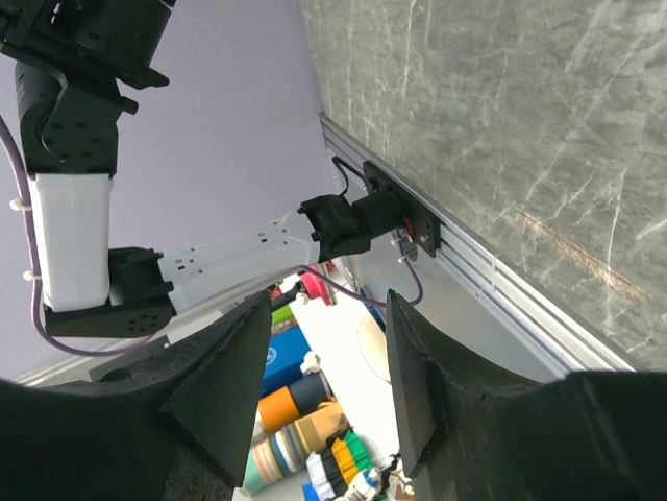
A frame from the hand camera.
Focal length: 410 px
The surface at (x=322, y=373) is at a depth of 284cm.
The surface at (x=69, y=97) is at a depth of 26cm.
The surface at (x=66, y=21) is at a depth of 25cm.
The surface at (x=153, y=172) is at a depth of 73cm.
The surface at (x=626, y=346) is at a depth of 32cm.
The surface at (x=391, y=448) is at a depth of 197cm.
